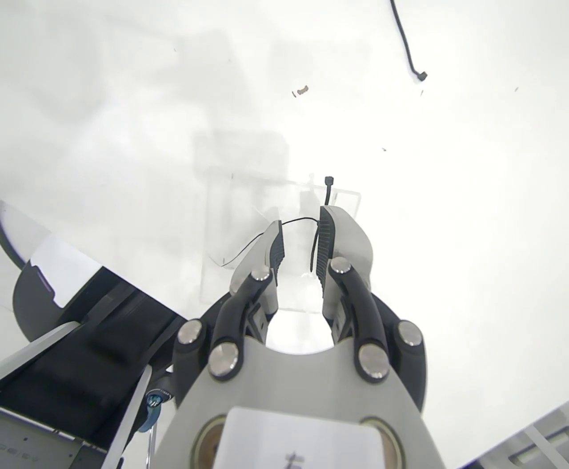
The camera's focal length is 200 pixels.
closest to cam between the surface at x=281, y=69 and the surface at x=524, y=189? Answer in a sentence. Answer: Between the surface at x=281, y=69 and the surface at x=524, y=189, the lens is nearest to the surface at x=281, y=69.
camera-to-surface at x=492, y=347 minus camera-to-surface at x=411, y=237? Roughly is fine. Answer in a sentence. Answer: Along the optical axis, the surface at x=492, y=347 lies beyond the surface at x=411, y=237 by 0.05 m.
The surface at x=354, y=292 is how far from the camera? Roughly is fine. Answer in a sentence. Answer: The distance from the camera to the surface at x=354, y=292 is 0.07 m.
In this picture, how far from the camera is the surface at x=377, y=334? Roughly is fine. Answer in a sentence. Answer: The camera is separated from the surface at x=377, y=334 by 0.06 m.
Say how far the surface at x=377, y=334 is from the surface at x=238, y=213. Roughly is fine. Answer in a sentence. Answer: The surface at x=377, y=334 and the surface at x=238, y=213 are 0.13 m apart.
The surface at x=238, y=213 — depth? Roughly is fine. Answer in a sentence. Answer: The distance between the lens and the surface at x=238, y=213 is 0.16 m.
